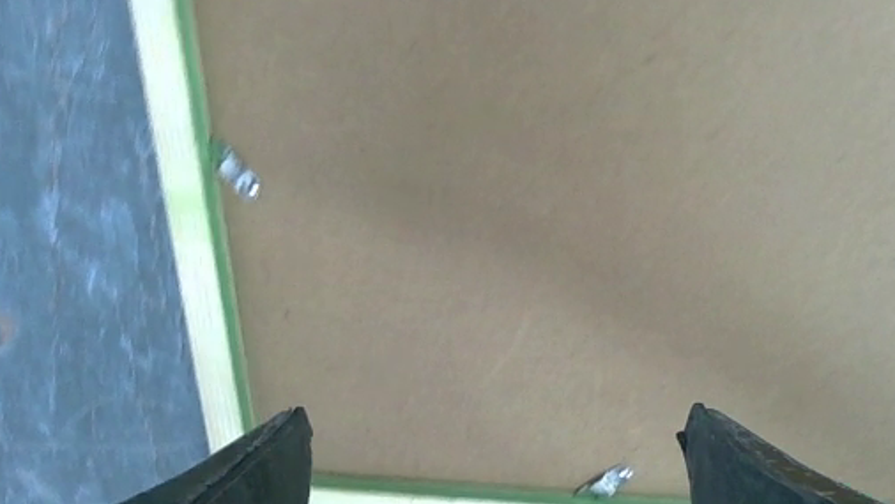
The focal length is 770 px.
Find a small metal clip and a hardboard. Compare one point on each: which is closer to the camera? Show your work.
Small metal clip: at (234, 172), depth ≈ 27.0 cm
Hardboard: at (738, 158), depth ≈ 24.5 cm
Comparison: 24.5 < 27.0
Answer: hardboard
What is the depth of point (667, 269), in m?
0.262
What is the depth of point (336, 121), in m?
0.258
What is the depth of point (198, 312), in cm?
28.2
